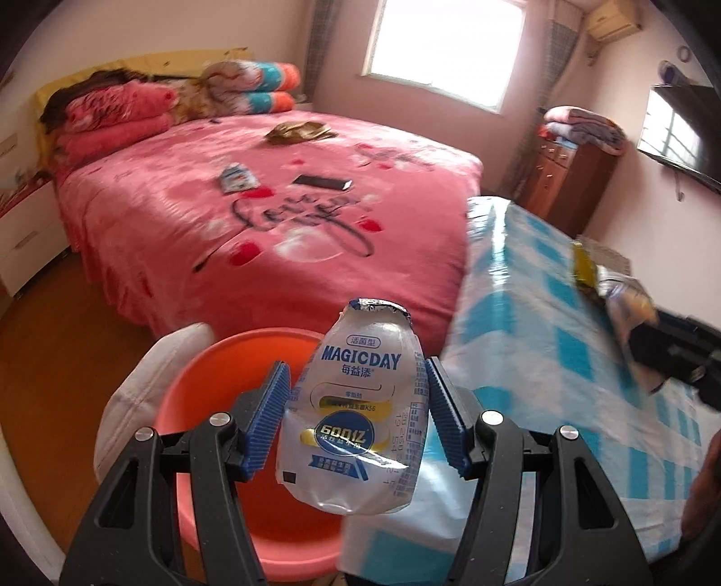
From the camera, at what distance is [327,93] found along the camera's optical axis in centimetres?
240.9

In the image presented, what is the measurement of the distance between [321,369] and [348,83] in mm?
3120

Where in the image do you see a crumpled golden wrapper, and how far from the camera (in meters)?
[300, 131], 0.953 meters

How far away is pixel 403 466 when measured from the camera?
0.279 feet

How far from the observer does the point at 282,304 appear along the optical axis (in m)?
0.342

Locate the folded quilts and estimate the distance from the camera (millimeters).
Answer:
(253,88), 1357 millimeters

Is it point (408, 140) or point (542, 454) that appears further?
point (408, 140)

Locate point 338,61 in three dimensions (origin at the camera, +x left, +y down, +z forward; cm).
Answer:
(19.3, -246.7, 214.4)

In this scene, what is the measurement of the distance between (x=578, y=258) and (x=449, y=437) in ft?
1.240

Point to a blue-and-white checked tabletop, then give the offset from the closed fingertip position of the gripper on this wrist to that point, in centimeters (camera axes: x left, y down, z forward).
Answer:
(541, 352), offset (-16.0, 1.5, 6.5)

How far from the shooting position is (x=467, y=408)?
0.080 metres

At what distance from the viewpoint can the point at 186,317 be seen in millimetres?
403

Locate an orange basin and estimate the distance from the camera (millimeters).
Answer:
[216,361], 227 millimeters

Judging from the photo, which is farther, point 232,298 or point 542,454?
point 232,298

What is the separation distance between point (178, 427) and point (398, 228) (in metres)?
0.472

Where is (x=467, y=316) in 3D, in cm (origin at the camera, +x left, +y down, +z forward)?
(-10.9, 2.1, 25.7)

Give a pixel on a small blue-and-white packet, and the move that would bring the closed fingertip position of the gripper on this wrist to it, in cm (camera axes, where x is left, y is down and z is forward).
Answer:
[237, 177], offset (28.8, -31.7, 45.0)

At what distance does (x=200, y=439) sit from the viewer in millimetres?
61

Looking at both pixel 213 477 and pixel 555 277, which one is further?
pixel 555 277

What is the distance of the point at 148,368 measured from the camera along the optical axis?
0.226m

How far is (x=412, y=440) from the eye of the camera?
0.302 feet

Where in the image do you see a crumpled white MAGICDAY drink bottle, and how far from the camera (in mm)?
(356, 406), 98 mm

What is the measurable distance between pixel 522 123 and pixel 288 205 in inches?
102.04
